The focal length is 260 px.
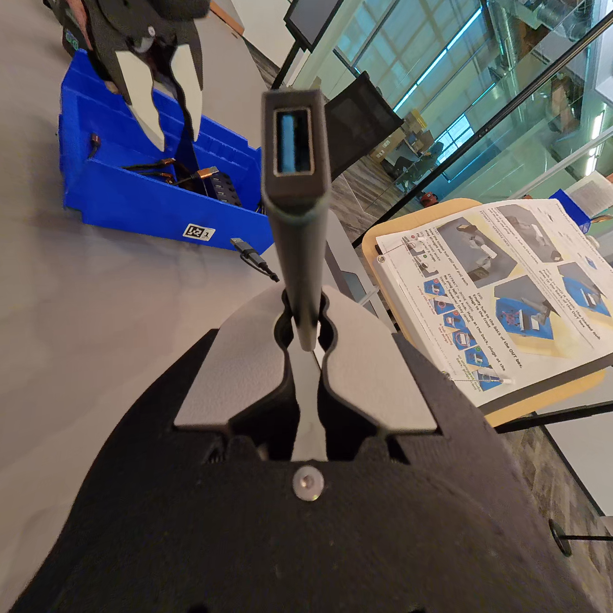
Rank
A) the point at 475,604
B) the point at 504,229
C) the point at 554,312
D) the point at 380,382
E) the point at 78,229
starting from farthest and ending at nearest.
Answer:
the point at 504,229 > the point at 554,312 > the point at 78,229 > the point at 380,382 > the point at 475,604

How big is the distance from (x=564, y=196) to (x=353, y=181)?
311.2cm

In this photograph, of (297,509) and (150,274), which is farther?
(150,274)

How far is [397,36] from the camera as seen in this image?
4.57m

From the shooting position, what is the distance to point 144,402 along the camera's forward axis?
68mm

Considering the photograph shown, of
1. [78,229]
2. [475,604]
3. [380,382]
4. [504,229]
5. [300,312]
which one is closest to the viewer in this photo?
[475,604]

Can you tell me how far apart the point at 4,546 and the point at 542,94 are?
623.6 cm

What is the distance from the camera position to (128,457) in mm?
56

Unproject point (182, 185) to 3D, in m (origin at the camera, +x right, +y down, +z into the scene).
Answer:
(-0.203, -0.198, 0.421)

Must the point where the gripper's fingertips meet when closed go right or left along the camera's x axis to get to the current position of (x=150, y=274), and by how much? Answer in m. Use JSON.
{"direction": "left", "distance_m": 0.207}

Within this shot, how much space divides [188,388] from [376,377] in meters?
0.05

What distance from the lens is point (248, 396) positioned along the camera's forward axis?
0.07 m

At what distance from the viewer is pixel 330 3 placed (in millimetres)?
1253

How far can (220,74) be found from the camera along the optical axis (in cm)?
88.1

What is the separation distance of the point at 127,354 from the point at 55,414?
7.4 centimetres

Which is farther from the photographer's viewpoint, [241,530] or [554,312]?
[554,312]

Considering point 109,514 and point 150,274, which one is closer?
point 109,514

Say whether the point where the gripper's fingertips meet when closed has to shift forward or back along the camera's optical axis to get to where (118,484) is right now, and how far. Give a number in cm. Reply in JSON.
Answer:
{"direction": "back", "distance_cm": 9.1}

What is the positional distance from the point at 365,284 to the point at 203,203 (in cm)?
51.4

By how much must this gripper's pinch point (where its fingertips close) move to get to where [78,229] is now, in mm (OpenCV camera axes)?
(-277, -83, 168)

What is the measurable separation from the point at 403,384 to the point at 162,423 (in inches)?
2.54

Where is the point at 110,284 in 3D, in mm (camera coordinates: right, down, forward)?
(-230, -26, 302)

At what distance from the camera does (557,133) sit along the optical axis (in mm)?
3943

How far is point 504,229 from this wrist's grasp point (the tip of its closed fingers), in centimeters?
45.3

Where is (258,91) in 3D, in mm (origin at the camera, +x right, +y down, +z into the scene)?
(-197, -877, 1047)

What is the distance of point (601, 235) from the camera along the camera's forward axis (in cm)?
281.0

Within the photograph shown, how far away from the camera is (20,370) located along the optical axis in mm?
221
